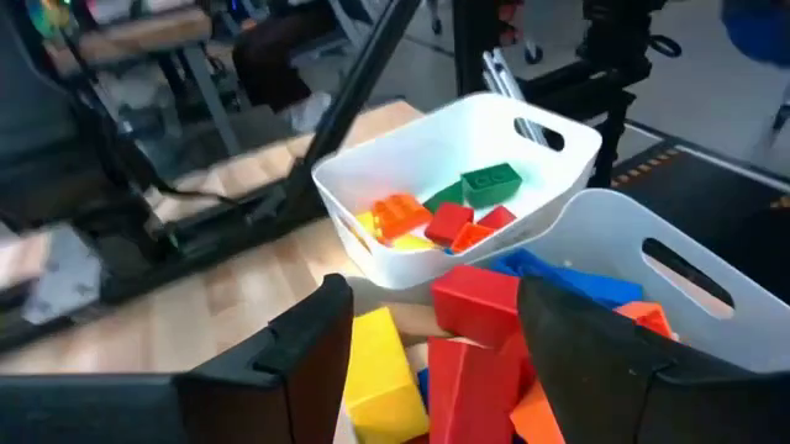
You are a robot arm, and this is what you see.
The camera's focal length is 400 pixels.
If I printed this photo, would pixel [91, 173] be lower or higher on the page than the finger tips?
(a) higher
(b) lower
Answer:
(a) higher
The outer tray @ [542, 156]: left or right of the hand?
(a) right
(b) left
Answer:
(a) right
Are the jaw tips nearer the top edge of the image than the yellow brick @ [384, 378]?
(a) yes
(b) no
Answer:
(a) yes
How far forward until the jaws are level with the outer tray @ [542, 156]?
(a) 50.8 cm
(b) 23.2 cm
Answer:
(b) 23.2 cm
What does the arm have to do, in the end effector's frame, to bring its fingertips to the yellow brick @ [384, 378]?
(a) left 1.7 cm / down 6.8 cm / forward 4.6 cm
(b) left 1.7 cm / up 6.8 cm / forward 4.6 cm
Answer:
(a) left 1.7 cm / down 6.8 cm / forward 4.6 cm
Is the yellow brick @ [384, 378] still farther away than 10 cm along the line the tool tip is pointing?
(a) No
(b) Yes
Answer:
(a) No
